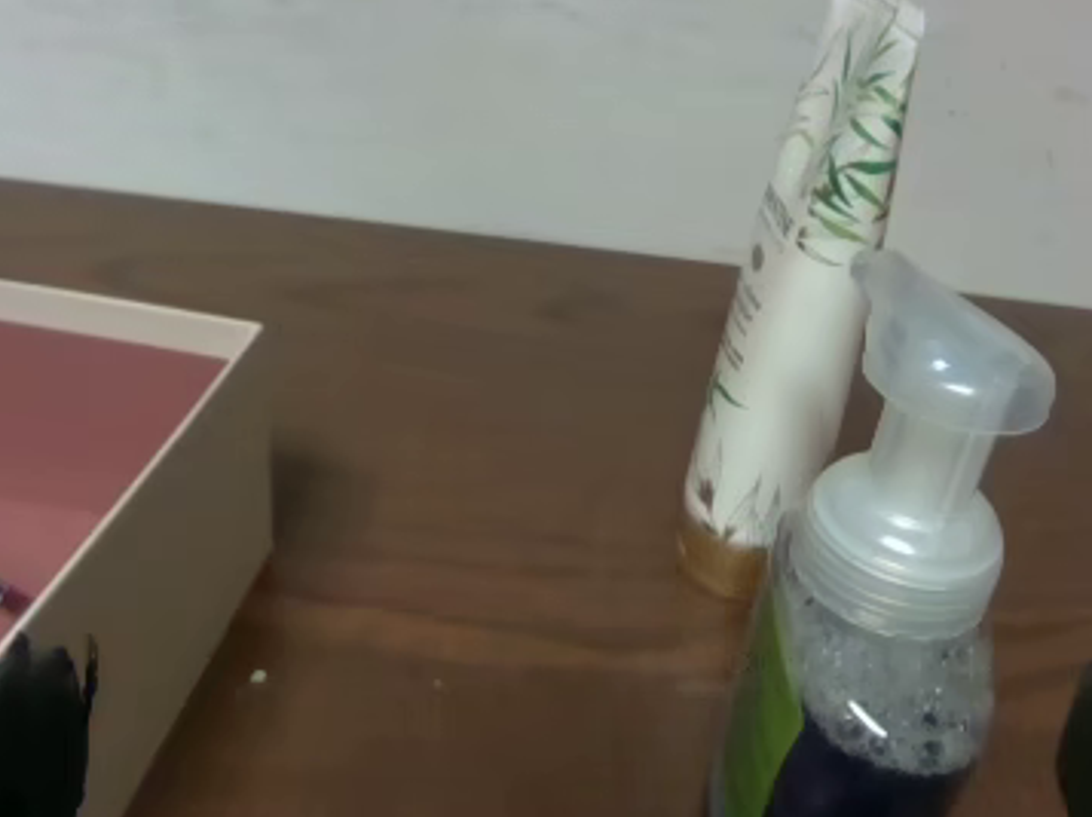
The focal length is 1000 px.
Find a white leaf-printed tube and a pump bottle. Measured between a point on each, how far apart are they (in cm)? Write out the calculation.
White leaf-printed tube: at (772, 417), depth ~ 31.9 cm
Pump bottle: at (861, 714), depth ~ 19.1 cm
Offset across the image ~ 5.2 cm
Depth offset = 31.9 - 19.1 = 12.8 cm
Straight-line distance = sqrt(offset across the image**2 + depth offset**2) = sqrt(5.2**2 + 12.8**2) = 13.8 cm
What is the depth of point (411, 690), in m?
0.308
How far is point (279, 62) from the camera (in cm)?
55.8
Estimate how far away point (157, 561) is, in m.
0.253
